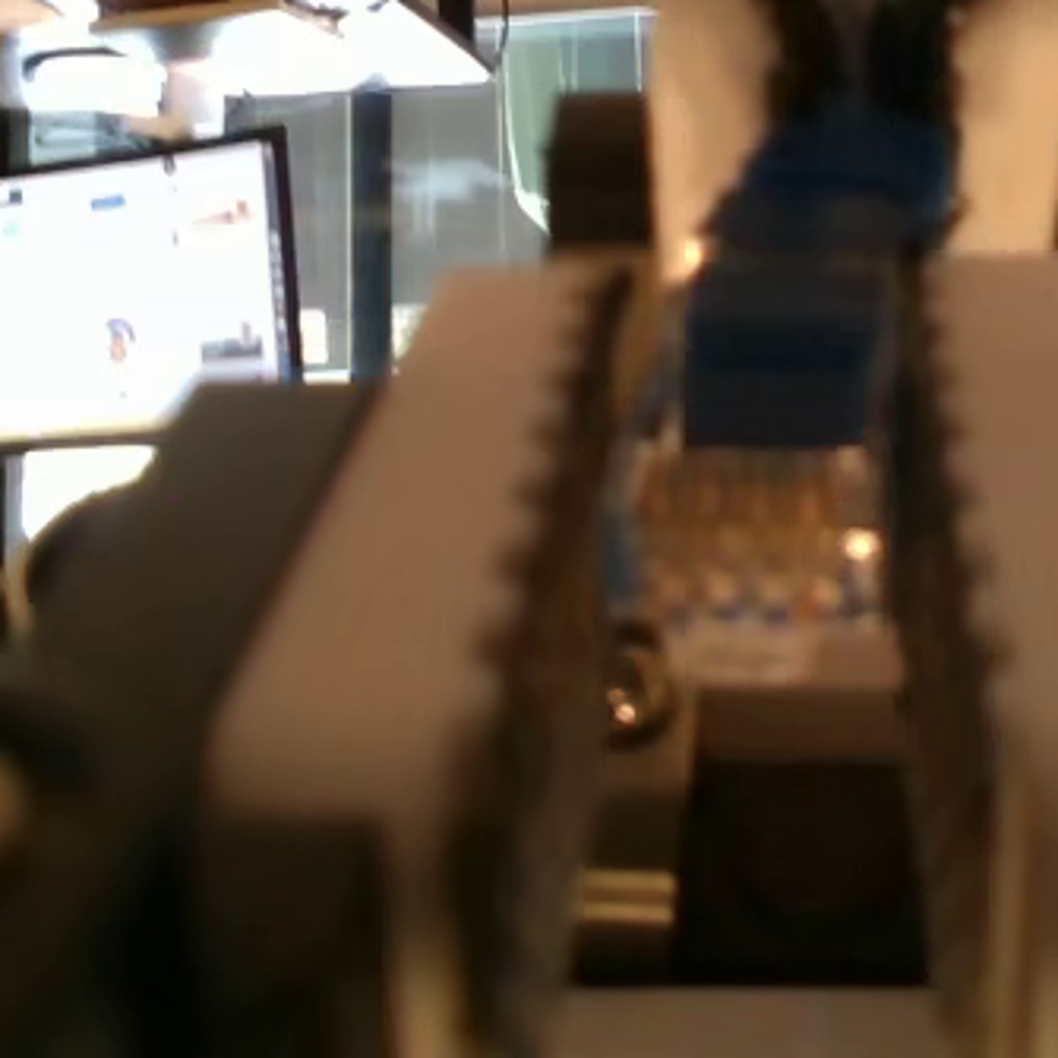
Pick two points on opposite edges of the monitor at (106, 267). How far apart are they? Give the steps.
Real size ≈ 27.7 cm
Endpoints: (97, 162), (123, 439)
Apparent size = √((123 − 97)² + (439 − 162)²) = 278 px
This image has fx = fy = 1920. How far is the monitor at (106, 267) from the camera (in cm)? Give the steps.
Depth = focal length × real size ÷ apparent size = 1920 × 27.7 ÷ 278 = 191.3 cm
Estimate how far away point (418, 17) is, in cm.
199.1
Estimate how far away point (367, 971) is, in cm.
6.7
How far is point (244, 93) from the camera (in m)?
2.231
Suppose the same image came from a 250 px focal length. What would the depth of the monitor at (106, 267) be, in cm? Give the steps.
Depth = focal length × real size ÷ apparent size = 250 × 27.7 ÷ 278 = 24.9 cm
